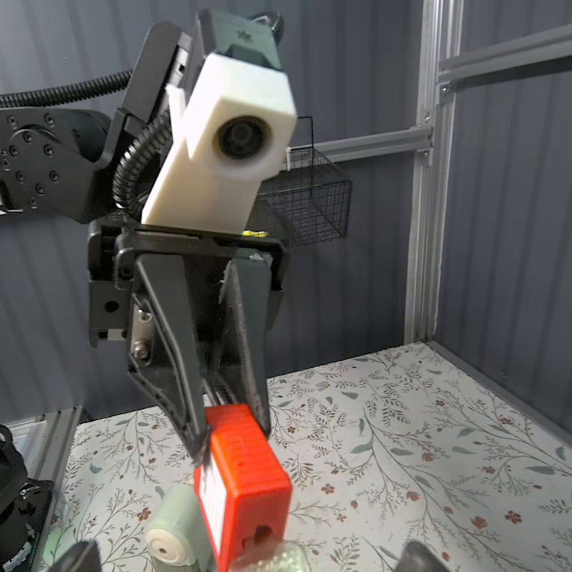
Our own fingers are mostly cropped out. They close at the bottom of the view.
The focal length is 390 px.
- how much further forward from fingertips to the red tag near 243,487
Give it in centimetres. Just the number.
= 2.6
